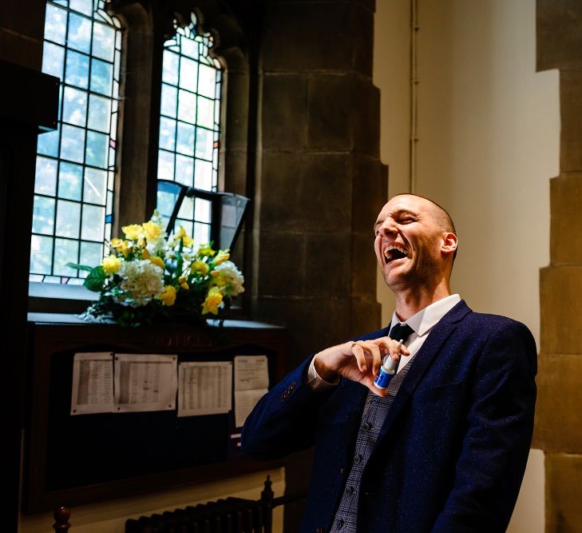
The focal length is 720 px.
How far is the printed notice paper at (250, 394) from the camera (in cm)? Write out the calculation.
Edge pixels: (241, 355), (241, 427)
Physical span ~ 33.9 cm
Span in the image = 427 - 355 = 72 px
Distance = focal length * physical span / span in the image = 720 * 33.9 / 72 = 339.0 cm
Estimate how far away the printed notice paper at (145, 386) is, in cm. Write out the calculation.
Edge pixels: (114, 383), (177, 383)
Physical span ~ 25.6 cm
Span in the image = 177 - 114 = 63 px
Distance = focal length * physical span / span in the image = 720 * 25.6 / 63 = 292.6 cm
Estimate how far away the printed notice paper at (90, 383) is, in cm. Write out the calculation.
Edge pixels: (92, 352), (92, 414)
Physical span ~ 23.3 cm
Span in the image = 414 - 352 = 62 px
Distance = focal length * physical span / span in the image = 720 * 23.3 / 62 = 270.6 cm
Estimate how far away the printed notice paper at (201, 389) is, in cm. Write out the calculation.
Edge pixels: (205, 361), (205, 415)
Physical span ~ 23.8 cm
Span in the image = 415 - 361 = 54 px
Distance = focal length * physical span / span in the image = 720 * 23.8 / 54 = 317.3 cm
